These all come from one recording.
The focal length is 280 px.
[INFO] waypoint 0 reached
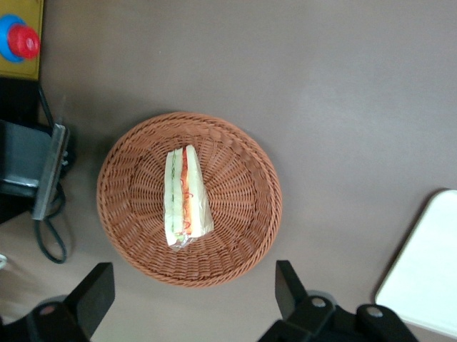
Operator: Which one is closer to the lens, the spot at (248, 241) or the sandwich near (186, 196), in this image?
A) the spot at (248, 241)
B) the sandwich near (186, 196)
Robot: B)
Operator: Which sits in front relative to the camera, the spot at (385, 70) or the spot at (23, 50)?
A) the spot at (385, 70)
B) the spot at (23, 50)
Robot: B)
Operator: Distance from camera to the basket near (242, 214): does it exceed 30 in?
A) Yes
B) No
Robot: B)
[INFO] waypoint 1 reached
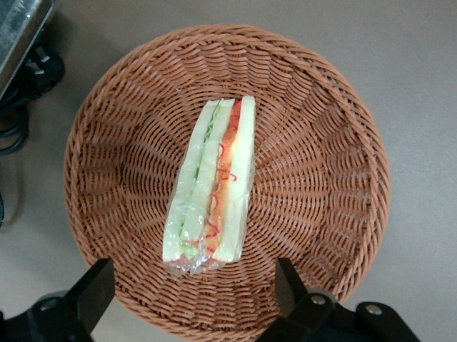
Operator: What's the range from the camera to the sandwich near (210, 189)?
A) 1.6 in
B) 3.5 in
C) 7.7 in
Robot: C)
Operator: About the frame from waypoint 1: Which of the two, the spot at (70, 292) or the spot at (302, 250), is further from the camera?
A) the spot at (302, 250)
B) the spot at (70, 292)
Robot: A)
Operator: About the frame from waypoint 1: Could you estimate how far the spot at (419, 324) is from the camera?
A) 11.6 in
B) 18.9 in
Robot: A)
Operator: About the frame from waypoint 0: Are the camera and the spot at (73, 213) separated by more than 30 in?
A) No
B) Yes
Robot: A)
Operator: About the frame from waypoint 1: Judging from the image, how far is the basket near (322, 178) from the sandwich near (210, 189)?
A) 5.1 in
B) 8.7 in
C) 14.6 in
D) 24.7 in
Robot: A)
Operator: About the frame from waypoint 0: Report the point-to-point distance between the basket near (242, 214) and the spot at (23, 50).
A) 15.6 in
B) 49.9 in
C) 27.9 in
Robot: A)
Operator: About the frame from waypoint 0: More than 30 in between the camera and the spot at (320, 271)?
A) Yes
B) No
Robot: B)
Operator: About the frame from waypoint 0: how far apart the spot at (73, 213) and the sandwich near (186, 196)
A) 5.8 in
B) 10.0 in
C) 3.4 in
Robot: B)
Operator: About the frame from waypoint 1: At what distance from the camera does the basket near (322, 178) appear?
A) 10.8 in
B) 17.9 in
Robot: A)
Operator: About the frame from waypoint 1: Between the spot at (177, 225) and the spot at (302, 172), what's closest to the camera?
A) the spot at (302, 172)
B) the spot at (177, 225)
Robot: B)
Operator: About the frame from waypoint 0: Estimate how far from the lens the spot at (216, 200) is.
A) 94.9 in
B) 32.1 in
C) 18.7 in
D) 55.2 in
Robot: C)
